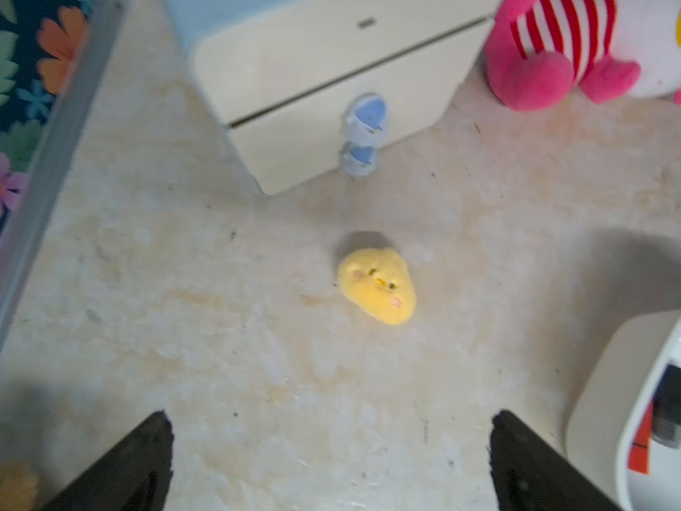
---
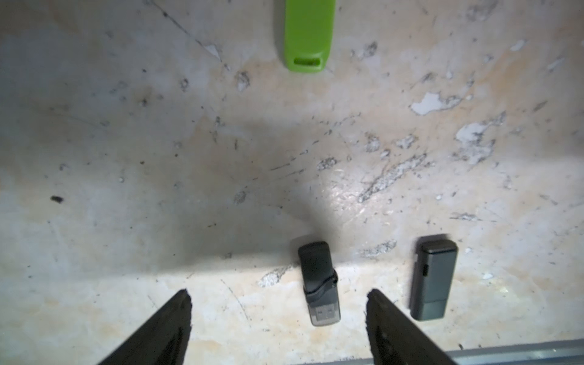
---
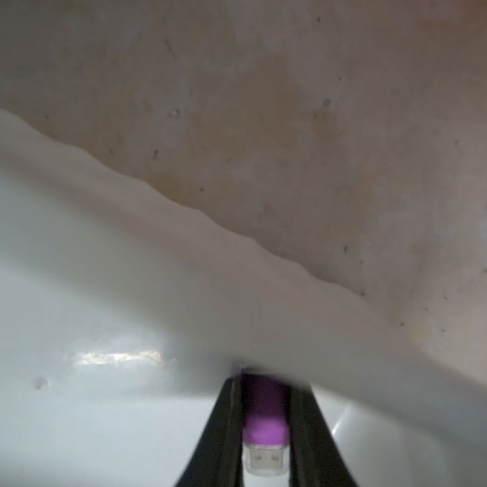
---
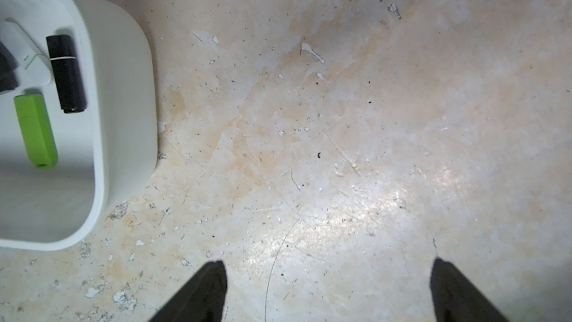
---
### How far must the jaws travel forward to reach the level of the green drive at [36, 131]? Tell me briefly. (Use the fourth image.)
Something like 13.6 cm.

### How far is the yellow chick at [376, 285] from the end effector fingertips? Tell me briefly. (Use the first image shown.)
Around 15.4 cm to the yellow chick at [376, 285].

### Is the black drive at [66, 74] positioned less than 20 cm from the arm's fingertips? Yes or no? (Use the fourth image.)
no

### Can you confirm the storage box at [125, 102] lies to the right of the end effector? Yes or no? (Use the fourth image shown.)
no

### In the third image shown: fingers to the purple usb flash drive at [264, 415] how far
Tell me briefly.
1.2 cm away.

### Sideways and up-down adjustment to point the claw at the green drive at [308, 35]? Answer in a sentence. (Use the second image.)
It needs 0.8 cm right and 10.0 cm up.

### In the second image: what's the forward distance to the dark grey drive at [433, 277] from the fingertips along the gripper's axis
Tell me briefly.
2.1 cm forward.

